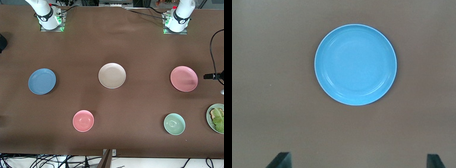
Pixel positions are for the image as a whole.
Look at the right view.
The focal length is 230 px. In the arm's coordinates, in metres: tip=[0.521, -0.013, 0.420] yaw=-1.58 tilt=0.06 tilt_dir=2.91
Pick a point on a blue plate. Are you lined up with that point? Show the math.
Blue plate: pixel (355, 65)
Going straight down, the gripper lands at: (373, 70)
Offset right in the image ≈ -0.042 m
Offset up in the image ≈ 0.013 m
Image right, in the arm's axes = (cos(yaw), sin(yaw)) = (cos(-1.58), sin(-1.58)) = (-0.009, -1.000)
Image up, in the arm's axes = (-sin(yaw), cos(yaw)) = (1.000, -0.009)
Move = offset right · image right + offset up · image up = -0.042 · (-0.009, -1.000) + 0.013 · (1.000, -0.009) = (0.013, 0.042) m
New position = tip + move = (0.521, -0.013) + (0.013, 0.042) = (0.534, 0.029) m
Distance to move = √(0.013² + 0.042²) = 0.044 m
Lined up (within 0.02 m)? 0.044 ≥ 0.02, so no
